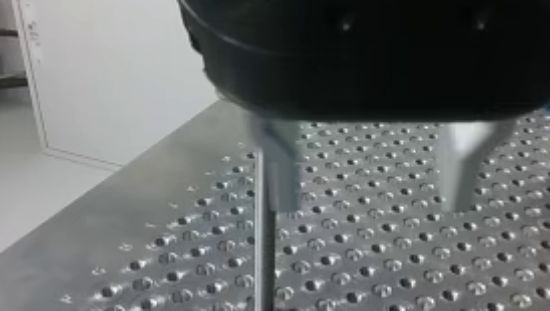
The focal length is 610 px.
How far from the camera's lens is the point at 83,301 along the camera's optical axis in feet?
0.890

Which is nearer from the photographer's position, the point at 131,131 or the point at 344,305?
the point at 344,305

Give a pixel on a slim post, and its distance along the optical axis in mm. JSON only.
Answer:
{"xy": [263, 257], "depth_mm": 238}

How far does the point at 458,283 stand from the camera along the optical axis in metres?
0.283

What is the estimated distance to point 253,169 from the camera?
373mm

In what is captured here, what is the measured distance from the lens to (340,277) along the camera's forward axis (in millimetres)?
288

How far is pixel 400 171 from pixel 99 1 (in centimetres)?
126.7

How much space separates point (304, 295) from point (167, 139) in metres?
0.174

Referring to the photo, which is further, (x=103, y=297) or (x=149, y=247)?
(x=149, y=247)

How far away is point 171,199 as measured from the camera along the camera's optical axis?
13.55 inches

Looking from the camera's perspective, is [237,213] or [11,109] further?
[11,109]

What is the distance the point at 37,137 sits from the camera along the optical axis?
191.8cm

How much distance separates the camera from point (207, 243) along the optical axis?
308 mm

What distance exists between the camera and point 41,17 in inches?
62.44

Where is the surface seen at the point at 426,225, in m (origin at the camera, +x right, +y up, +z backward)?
(0.082, -0.038, -0.324)

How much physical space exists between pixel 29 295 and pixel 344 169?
18.7 cm

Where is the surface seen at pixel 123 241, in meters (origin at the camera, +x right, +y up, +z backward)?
(-0.074, -0.043, -0.309)

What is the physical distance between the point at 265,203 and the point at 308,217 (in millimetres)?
107
